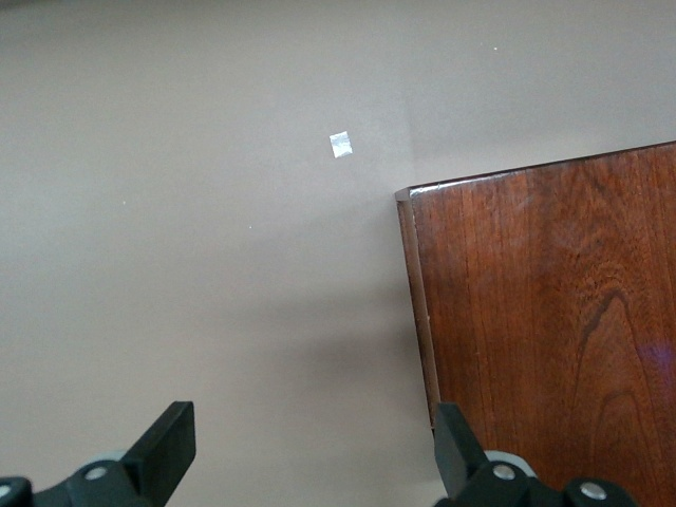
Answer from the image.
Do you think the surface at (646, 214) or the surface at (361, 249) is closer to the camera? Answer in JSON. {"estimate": "surface at (646, 214)"}
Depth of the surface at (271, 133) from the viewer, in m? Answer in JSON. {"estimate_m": 0.54}
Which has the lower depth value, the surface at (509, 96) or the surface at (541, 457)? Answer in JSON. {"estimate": "surface at (541, 457)"}
